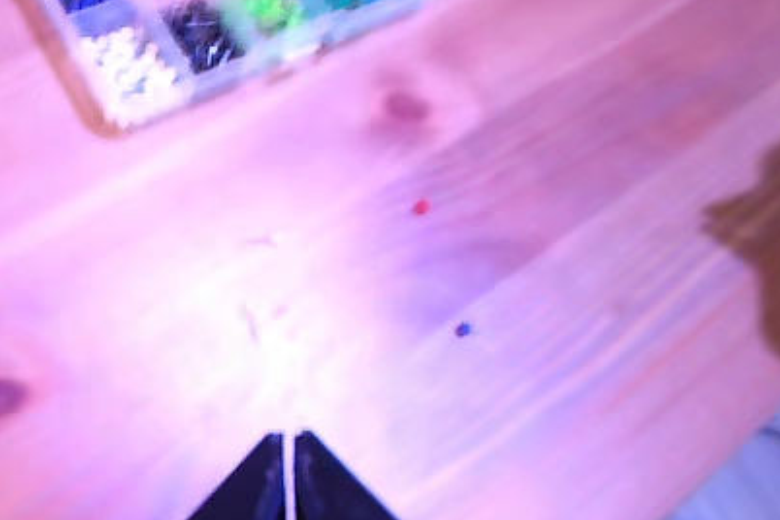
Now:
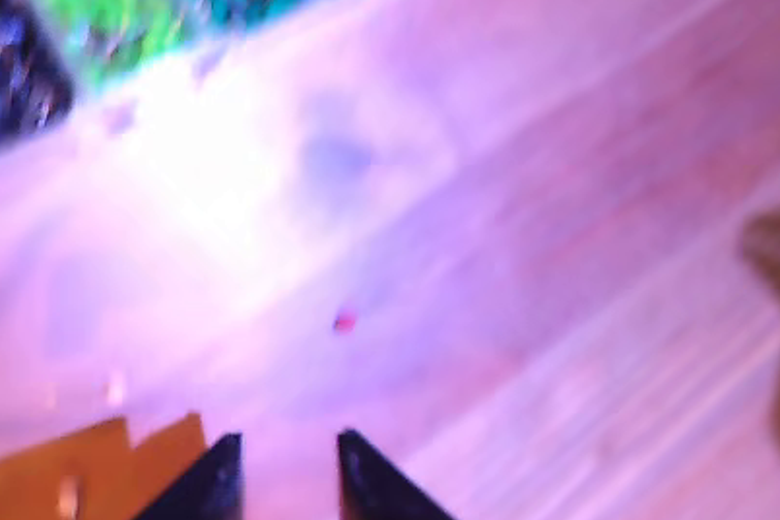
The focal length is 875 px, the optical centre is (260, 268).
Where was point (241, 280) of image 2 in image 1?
[350, 177]
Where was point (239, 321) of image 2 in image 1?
[350, 202]
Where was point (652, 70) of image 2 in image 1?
[612, 62]
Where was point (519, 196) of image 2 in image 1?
[531, 135]
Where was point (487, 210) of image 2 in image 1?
[510, 143]
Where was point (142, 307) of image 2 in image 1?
[288, 190]
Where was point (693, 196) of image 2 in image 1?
[655, 141]
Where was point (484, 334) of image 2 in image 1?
[517, 223]
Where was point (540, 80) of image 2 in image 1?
[536, 65]
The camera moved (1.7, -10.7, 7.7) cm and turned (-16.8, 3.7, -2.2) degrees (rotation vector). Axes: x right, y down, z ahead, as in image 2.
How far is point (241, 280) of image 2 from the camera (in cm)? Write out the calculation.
Same point in image 1: (350, 177)
Lens distortion: small
Without the rotation = (350, 177) rotated by (16.8, -3.7, 2.2) degrees = (306, -95)
Shift in y = -95 - 280 = -375 px
Pixels from centre = -95 - 268 = -363 px
Depth = (focal length * move down - pixels from centre * move ahead) / shift = (875 * (-10.7) - (-363) * 7.7) / (-375) = (-9362.5 - (-2795.1)) / (-375) = -6567.4 / (-375) = 17.5 cm
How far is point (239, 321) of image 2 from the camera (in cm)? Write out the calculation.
Same point in image 1: (350, 202)
Lens distortion: small
Without the rotation = (350, 202) rotated by (16.8, -3.7, 2.2) degrees = (305, -66)
Shift in y = -66 - 321 = -387 px
Pixels from centre = -66 - 268 = -334 px
Depth = (focal length * move down - pixels from centre * move ahead) / shift = (875 * (-10.7) - (-334) * 7.7) / (-387) = (-9362.5 - (-2571.8)) / (-387) = -6790.7 / (-387) = 17.5 cm
